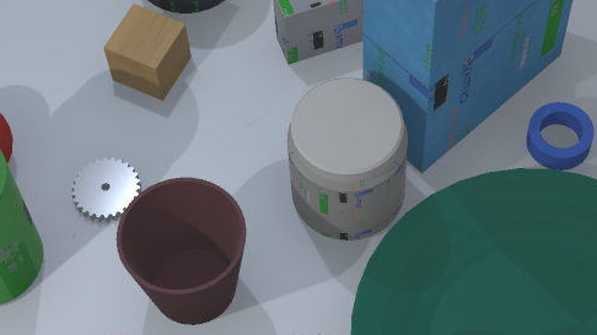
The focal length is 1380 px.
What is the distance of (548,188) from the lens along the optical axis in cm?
100.7

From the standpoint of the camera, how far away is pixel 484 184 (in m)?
1.008

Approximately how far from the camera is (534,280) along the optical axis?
0.989 metres

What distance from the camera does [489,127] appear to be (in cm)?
105.7

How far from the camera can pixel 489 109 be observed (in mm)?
1051

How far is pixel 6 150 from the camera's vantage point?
1.023m

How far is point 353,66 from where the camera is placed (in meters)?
1.088

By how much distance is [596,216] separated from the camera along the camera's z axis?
0.999 m

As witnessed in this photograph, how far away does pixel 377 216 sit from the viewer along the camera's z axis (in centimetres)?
98.7
